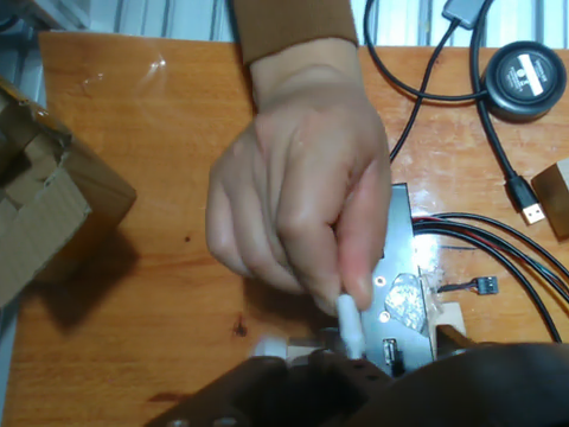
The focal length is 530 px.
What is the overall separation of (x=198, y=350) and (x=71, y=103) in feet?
0.799

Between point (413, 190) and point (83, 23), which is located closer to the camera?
point (413, 190)

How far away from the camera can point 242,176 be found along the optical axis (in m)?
0.253

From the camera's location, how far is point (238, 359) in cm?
42.6

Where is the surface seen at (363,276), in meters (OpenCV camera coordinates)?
(0.035, 0.028, 0.234)

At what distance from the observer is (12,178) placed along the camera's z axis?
468mm

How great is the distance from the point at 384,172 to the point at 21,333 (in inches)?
13.86

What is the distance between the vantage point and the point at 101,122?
475mm

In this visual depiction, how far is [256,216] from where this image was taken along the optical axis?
0.812 feet

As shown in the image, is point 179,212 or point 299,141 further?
point 179,212

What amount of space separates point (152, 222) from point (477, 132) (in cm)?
27.7

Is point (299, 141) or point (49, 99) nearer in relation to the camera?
point (299, 141)

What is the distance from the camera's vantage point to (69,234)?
1.050 feet

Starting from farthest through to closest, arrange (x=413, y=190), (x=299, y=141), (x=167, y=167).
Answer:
(x=167, y=167)
(x=413, y=190)
(x=299, y=141)

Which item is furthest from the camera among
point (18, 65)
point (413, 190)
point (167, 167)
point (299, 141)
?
point (18, 65)

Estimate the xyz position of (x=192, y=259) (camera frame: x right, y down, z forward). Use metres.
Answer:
(-0.076, 0.038, 0.444)

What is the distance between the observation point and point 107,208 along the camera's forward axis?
42.2 centimetres

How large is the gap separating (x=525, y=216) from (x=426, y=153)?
0.090 metres

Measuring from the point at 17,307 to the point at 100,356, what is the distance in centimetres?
8.6

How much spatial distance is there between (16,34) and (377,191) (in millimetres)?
416

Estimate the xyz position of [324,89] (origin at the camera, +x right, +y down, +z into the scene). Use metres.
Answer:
(0.020, -0.063, 0.273)

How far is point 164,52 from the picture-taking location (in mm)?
475

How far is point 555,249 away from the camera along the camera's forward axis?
1.327ft
